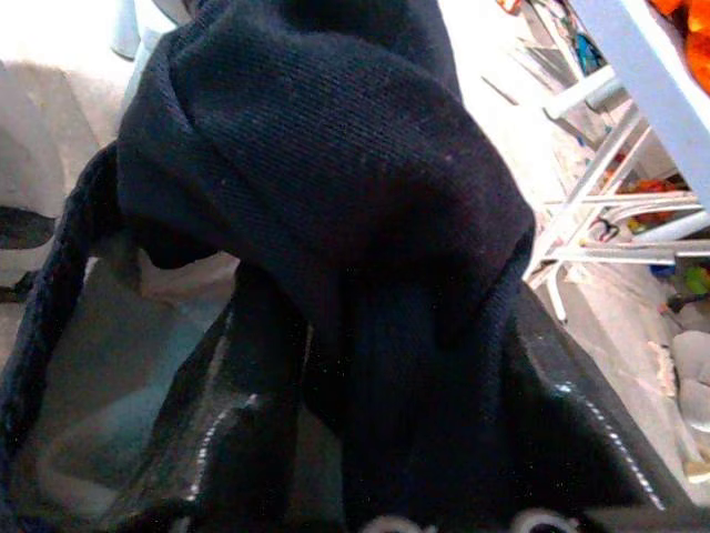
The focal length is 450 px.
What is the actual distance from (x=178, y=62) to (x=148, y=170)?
1.9 cm

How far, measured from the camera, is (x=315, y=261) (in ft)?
0.21

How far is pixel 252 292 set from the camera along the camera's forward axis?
7.0 cm

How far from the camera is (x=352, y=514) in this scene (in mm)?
78

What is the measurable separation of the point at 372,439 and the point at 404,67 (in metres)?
0.06

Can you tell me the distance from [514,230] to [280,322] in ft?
0.12

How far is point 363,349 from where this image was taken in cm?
6.9

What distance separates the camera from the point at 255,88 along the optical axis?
0.06 metres

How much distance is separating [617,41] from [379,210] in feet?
1.77

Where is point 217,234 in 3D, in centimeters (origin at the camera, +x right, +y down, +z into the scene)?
(-2.2, -0.4, 7.3)

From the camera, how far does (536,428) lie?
61 millimetres

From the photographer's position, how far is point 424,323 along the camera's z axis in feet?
0.22

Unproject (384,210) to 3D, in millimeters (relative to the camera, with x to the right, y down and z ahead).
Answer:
(4, -7, 62)

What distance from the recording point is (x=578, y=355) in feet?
0.20

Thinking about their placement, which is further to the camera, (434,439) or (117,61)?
(117,61)

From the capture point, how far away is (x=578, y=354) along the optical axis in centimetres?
6.2

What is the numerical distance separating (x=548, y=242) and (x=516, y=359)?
838 mm

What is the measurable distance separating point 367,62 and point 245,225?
2.8 cm

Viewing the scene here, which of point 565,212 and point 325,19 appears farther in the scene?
point 565,212

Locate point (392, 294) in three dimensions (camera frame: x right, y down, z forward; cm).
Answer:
(0.5, 0.5, 6.7)

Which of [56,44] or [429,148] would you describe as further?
[56,44]
